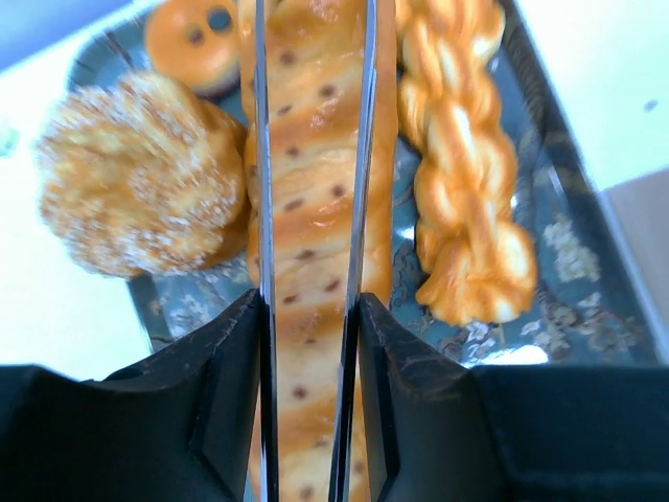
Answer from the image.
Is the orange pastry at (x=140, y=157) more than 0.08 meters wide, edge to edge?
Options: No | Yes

Yes

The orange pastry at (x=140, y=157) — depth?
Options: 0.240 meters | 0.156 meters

0.240 meters

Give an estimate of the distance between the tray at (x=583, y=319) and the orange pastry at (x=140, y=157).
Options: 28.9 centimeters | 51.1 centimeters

28.9 centimeters

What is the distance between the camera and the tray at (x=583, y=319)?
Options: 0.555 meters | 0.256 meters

0.256 meters

